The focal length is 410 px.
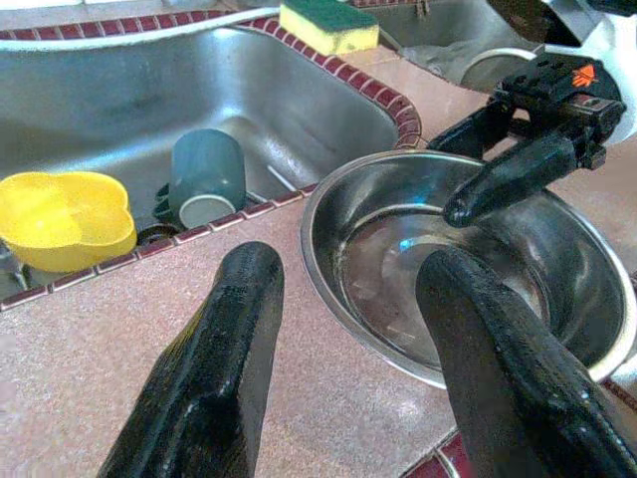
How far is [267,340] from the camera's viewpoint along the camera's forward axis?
8.6cm

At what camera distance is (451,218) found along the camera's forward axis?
0.20 meters

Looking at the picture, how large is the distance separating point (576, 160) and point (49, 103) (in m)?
0.48

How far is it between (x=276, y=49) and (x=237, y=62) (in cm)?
5.8

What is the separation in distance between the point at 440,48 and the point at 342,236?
1.924 feet

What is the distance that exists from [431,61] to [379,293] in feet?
1.90

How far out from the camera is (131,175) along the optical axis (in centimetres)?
47.4

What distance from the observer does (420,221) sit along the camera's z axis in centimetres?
23.1

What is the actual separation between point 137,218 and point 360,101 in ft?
0.87

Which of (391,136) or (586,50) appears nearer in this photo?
(586,50)

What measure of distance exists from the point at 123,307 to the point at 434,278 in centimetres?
14.2

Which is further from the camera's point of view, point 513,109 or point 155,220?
point 155,220

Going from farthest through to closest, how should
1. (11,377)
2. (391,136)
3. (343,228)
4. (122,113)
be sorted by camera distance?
1. (122,113)
2. (391,136)
3. (343,228)
4. (11,377)

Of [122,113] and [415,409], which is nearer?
[415,409]

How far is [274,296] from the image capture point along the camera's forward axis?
0.10 meters

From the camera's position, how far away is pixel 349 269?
0.20 metres

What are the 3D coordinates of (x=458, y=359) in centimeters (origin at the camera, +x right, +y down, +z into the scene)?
(2.9, 2.5, 8.4)

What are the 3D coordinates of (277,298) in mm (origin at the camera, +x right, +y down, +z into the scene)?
(-11, 15, 100)

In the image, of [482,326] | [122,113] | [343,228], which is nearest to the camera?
[482,326]

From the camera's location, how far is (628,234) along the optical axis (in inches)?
9.48

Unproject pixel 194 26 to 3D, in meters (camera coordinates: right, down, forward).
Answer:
(-0.140, -0.238, 0.440)

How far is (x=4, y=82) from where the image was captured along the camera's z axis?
0.38 m

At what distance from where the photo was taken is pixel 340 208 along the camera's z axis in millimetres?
214
